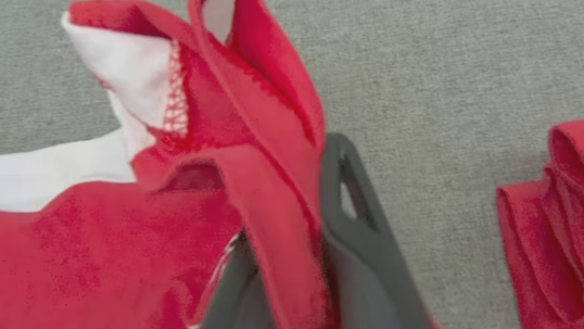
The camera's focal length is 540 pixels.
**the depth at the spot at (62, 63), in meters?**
0.231 meters.

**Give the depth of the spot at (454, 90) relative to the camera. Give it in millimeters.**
216 millimeters.

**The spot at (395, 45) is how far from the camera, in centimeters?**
22.6 centimeters.

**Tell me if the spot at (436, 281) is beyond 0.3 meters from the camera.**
No.

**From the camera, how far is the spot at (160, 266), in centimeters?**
16.8 centimeters.

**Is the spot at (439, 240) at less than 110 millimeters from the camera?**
No.

